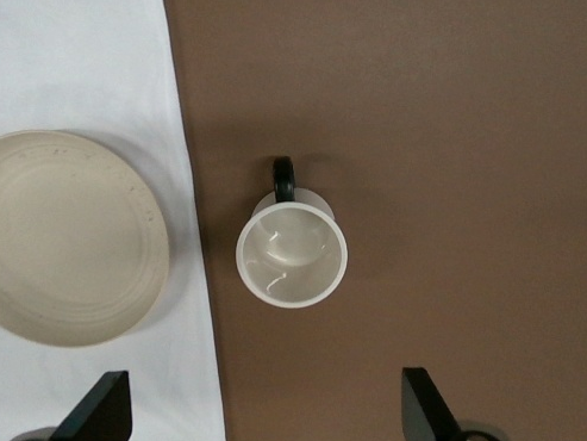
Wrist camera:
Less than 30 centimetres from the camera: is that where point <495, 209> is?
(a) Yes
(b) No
(b) No

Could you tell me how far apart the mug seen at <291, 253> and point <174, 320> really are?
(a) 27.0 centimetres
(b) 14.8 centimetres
(b) 14.8 centimetres

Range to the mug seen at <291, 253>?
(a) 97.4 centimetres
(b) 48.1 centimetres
(b) 48.1 centimetres

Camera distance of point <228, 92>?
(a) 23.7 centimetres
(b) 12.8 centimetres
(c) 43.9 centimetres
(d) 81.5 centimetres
(c) 43.9 centimetres

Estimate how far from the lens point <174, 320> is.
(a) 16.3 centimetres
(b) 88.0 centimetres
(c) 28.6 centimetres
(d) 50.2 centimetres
(d) 50.2 centimetres

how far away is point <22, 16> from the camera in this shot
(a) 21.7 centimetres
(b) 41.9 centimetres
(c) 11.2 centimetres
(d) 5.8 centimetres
(b) 41.9 centimetres

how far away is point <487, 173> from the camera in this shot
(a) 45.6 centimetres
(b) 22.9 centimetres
(a) 45.6 centimetres

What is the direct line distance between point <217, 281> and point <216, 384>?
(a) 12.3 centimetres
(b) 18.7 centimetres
(a) 12.3 centimetres

